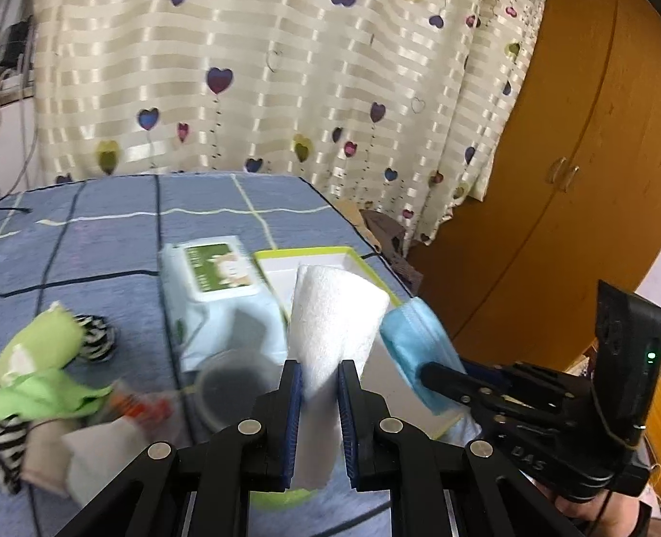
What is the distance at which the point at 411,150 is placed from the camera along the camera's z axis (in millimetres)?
885

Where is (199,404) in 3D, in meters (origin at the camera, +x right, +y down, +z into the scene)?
(-0.088, 0.090, 0.170)

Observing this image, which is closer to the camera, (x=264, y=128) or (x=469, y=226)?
(x=264, y=128)

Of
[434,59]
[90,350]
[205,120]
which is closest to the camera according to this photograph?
[90,350]

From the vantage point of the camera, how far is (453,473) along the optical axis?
6.0 centimetres

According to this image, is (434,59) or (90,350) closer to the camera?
(90,350)

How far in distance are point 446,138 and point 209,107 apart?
2.360 ft

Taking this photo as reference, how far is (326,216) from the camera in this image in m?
0.551

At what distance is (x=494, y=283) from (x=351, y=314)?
1005 millimetres

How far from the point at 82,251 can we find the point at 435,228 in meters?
1.029

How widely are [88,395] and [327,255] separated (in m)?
0.345

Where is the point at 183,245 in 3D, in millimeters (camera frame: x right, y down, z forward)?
(-155, -27, 285)

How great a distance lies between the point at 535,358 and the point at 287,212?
93.3cm

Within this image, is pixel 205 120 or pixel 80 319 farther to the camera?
pixel 205 120

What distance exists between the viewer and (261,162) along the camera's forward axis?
689 mm

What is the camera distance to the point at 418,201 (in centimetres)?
100.0

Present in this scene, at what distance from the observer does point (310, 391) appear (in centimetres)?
11.4

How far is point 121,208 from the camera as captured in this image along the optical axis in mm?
389

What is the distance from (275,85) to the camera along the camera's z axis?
1.840 ft

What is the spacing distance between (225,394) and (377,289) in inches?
5.22

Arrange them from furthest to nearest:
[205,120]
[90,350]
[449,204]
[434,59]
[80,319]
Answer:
[449,204], [434,59], [205,120], [80,319], [90,350]

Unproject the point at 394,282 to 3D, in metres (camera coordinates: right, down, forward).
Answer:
(0.097, 0.021, 0.444)

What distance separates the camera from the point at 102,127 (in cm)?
40.3
